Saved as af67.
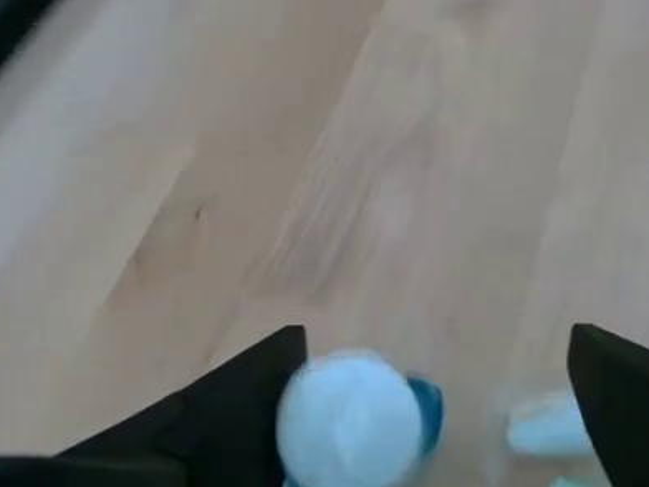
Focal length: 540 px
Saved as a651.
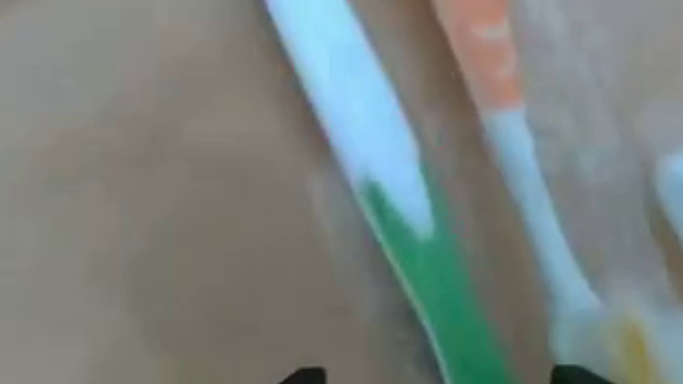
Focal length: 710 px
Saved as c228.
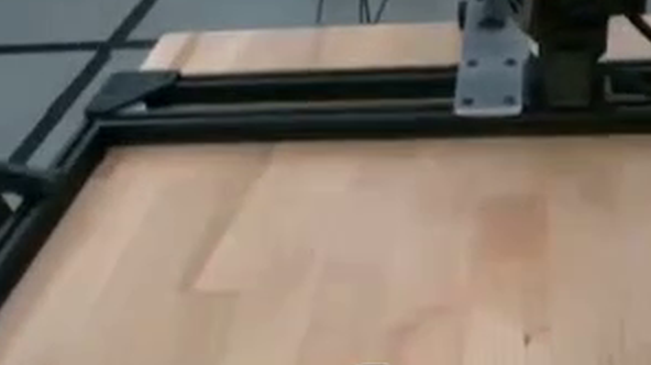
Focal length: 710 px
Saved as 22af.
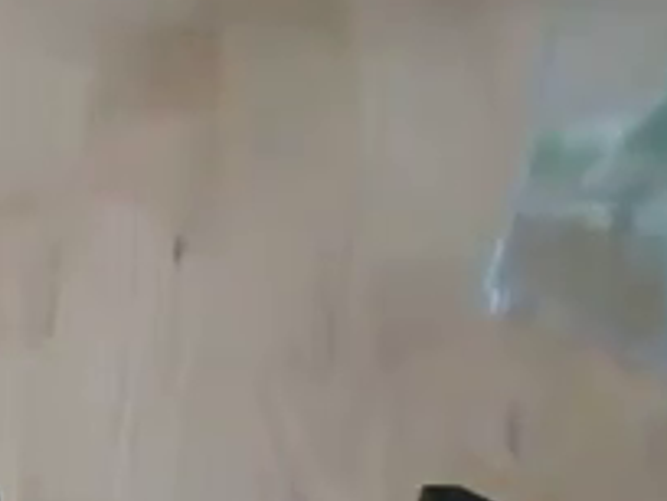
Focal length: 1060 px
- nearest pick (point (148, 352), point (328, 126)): Point (148, 352)
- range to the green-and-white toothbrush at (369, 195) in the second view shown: 4.8 inches
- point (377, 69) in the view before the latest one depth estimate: 23.4 inches
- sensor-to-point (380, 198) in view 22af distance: 14.0 inches
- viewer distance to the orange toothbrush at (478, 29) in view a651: 5.1 inches
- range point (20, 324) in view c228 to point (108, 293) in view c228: 2.1 inches
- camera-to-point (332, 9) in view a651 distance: 4.9 inches
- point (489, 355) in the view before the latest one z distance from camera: 14.8 inches
